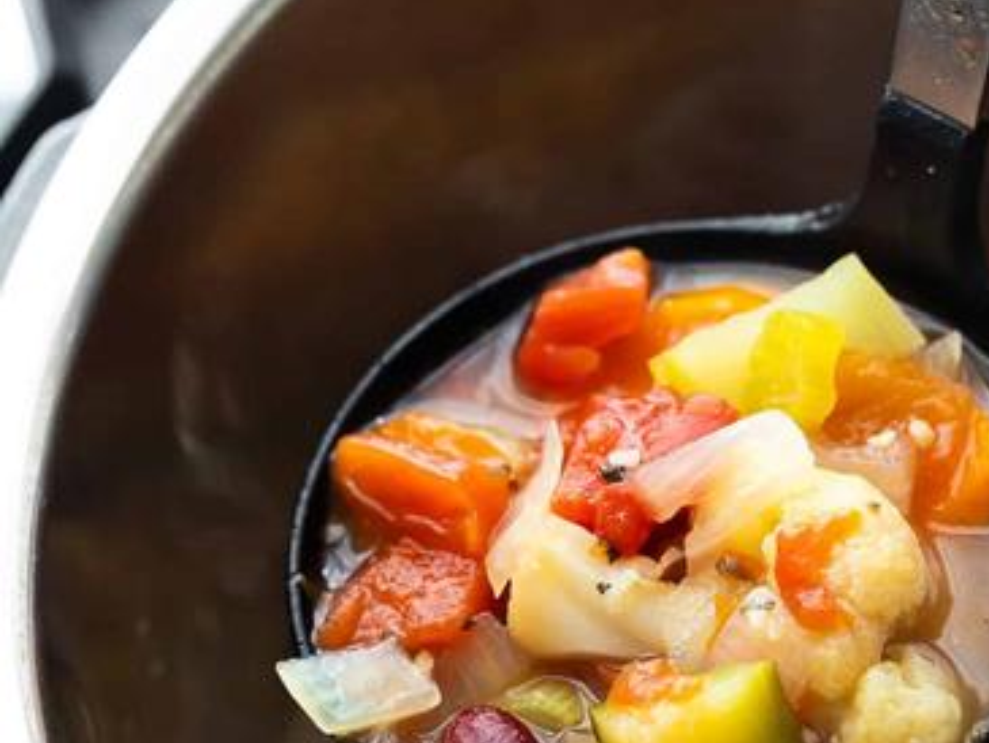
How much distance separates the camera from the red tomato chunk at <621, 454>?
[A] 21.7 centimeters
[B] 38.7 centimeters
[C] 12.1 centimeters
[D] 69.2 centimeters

[B]

